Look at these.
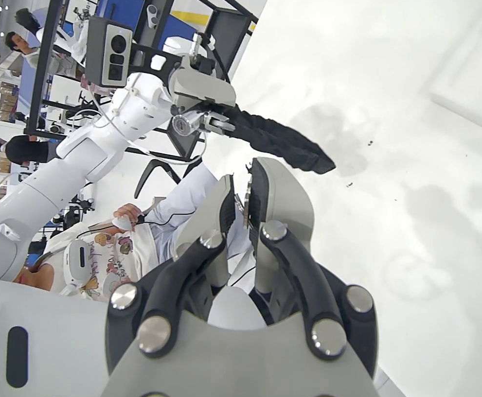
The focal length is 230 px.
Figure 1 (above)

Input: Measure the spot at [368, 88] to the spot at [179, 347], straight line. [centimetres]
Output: approximately 48.6 cm
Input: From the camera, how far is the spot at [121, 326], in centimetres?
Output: approximately 6.9 cm
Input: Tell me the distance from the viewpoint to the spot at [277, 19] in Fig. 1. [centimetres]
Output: approximately 56.4 cm
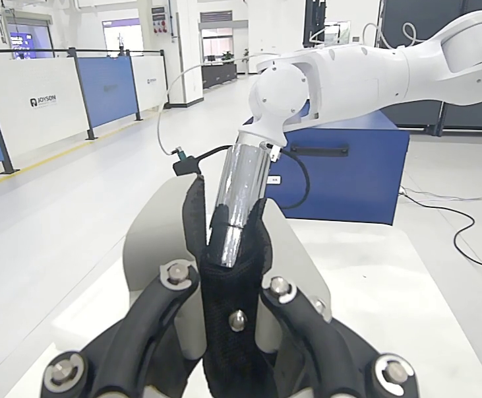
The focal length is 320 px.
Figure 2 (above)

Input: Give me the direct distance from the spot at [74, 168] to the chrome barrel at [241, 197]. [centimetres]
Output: approximately 356.3 cm
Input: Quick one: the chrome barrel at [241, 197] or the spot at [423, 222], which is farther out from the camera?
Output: the spot at [423, 222]
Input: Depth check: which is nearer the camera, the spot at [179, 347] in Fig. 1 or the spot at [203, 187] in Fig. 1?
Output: the spot at [179, 347] in Fig. 1
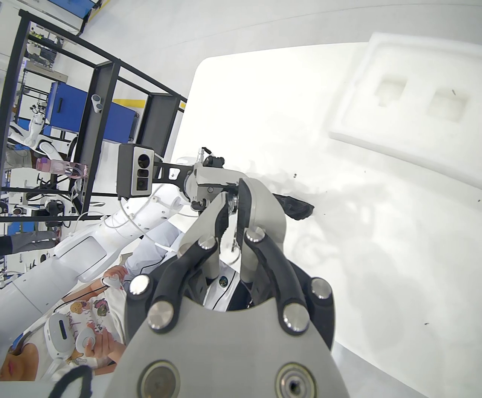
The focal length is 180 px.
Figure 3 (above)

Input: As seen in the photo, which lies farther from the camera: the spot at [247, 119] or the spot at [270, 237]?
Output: the spot at [247, 119]
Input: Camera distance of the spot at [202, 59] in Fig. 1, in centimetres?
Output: approximately 23.6 cm
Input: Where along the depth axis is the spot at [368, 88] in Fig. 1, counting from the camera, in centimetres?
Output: approximately 39.8 cm
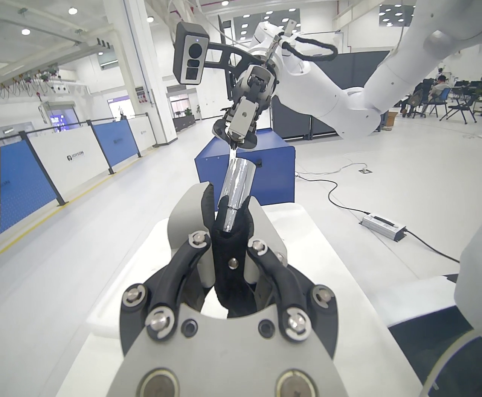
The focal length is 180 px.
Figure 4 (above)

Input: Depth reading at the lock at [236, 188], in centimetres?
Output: approximately 12.5 cm
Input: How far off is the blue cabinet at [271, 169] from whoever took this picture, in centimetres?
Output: approximately 72.9 cm
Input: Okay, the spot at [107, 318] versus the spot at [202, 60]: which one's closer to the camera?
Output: the spot at [202, 60]
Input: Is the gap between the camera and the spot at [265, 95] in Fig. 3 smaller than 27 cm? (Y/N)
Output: N
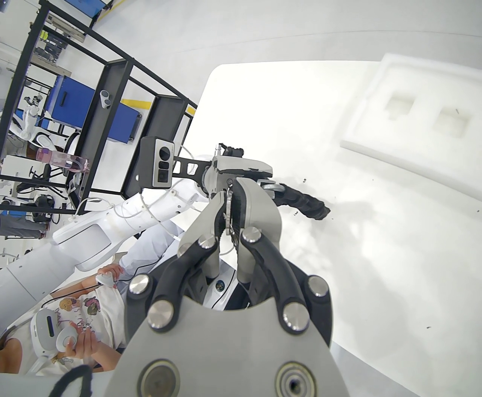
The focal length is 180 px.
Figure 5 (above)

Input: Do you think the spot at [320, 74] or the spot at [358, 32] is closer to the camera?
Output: the spot at [320, 74]
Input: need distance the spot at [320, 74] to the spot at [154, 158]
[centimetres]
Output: approximately 47.5 cm
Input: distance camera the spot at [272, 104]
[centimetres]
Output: approximately 51.4 cm
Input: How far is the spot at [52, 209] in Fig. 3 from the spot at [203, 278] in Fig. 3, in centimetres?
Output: approximately 495.7 cm
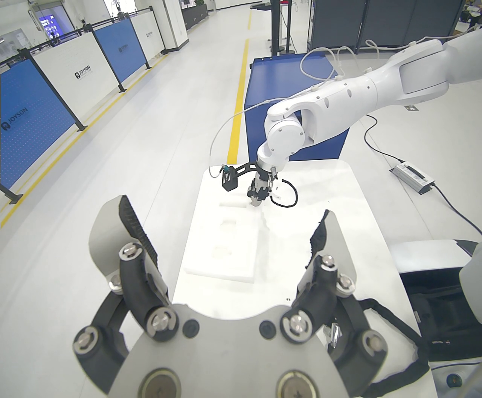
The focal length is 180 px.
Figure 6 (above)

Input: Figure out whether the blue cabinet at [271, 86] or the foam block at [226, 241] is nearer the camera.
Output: the foam block
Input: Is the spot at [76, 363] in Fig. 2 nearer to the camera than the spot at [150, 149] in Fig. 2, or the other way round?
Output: the spot at [76, 363] in Fig. 2
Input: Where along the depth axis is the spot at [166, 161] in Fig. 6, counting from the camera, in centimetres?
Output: approximately 191.6 cm
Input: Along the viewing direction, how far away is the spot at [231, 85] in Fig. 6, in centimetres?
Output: approximately 290.5 cm
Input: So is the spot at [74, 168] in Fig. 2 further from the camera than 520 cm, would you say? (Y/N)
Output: N
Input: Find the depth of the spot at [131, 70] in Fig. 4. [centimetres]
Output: approximately 455.2 cm
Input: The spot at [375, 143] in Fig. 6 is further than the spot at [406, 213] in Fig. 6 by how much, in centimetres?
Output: approximately 47.3 cm
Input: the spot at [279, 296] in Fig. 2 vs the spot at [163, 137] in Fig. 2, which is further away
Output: the spot at [163, 137] in Fig. 2
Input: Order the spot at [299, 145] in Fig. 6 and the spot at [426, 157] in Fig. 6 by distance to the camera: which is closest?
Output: the spot at [299, 145] in Fig. 6
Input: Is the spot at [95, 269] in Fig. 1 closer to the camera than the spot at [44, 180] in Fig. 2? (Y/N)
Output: Y
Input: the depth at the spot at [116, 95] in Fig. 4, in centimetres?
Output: approximately 573.9 cm
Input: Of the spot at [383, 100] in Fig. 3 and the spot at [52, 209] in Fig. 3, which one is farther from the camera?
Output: the spot at [52, 209] in Fig. 3
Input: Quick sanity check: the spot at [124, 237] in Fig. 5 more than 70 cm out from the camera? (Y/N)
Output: N
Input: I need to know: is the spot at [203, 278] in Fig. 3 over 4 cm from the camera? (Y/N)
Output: Y
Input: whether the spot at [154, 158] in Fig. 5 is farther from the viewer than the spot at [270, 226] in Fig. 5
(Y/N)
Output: Y
